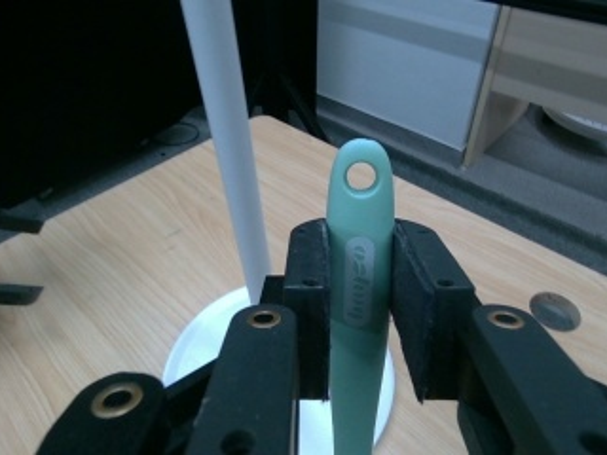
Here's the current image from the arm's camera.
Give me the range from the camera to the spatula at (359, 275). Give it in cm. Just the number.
10.4
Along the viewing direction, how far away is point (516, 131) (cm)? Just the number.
174.8
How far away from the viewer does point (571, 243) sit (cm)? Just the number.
133.0
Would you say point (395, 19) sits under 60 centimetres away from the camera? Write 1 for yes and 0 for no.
0
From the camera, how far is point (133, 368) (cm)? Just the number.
39.8
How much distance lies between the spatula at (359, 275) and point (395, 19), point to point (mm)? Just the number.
1564
